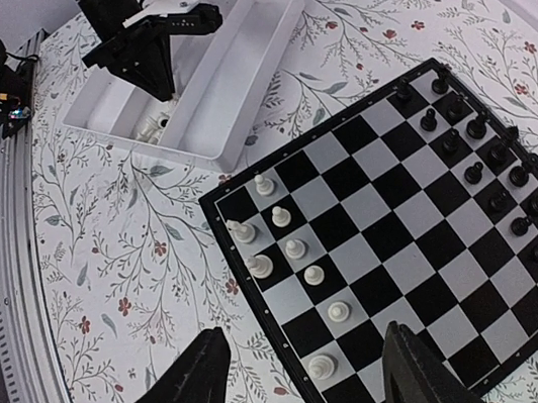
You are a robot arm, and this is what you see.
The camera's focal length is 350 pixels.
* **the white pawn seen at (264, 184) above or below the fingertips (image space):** above
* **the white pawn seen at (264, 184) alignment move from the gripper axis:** 3.0 centimetres left, 5.3 centimetres down
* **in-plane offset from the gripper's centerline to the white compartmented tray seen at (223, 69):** 9.1 centimetres left, 2.4 centimetres up
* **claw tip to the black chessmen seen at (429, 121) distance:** 25.4 centimetres
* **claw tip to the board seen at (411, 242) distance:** 19.1 centimetres
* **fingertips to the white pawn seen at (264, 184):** 21.1 centimetres
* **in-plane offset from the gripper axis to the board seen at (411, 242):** 8.9 centimetres right, 7.9 centimetres down
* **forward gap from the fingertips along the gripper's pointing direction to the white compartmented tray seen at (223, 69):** 35.6 centimetres
